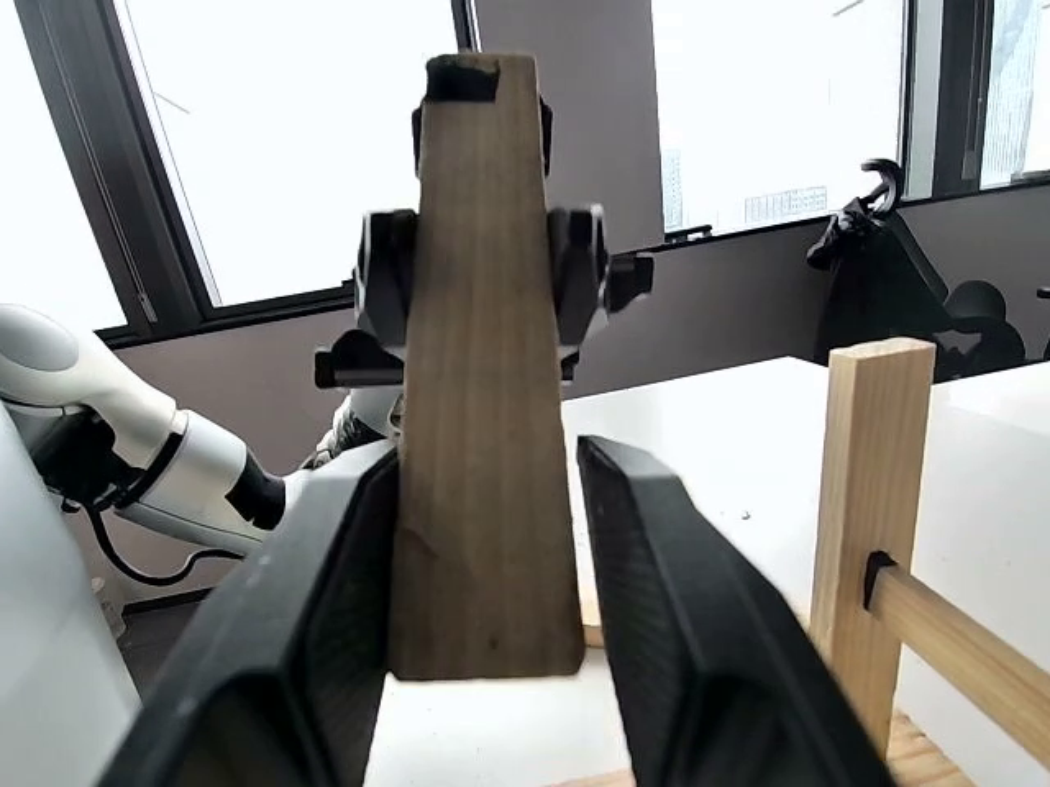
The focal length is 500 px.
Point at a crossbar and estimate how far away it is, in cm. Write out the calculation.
Pixel: (967, 655)
Opposite edges: (945, 679), (988, 629)
Size in pixels = √((988 - 945)² + (679 - 629)²) = 66 px
Real size ≈ 2.4 cm
Depth = focal length · real size / size in pixels = 500 · 2.4 / 66 = 18.2 cm
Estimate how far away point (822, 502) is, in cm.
23.4
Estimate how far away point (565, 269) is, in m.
0.117
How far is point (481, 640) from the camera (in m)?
0.081
